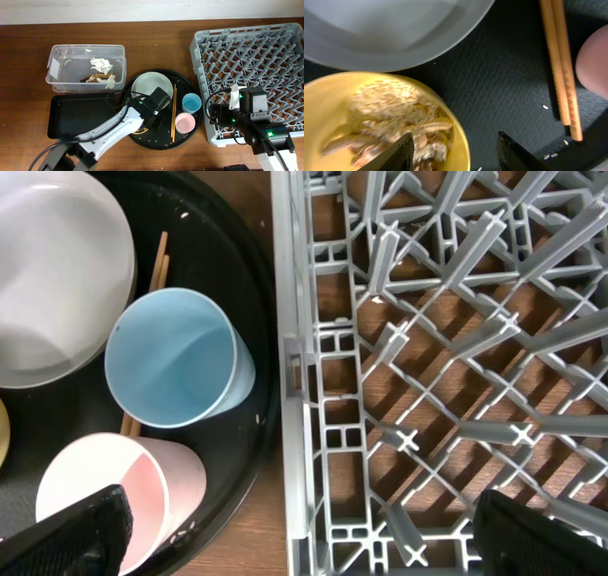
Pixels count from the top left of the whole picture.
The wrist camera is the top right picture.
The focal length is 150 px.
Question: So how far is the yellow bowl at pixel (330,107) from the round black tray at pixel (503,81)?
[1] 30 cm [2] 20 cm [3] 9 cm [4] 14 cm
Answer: 4

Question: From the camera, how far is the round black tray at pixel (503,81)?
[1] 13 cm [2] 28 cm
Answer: 1

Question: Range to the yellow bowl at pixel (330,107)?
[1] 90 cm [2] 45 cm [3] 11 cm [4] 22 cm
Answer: 3

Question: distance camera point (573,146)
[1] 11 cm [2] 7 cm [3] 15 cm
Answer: 3

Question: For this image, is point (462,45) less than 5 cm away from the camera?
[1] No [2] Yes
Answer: 1

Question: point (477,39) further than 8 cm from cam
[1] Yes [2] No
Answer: 1

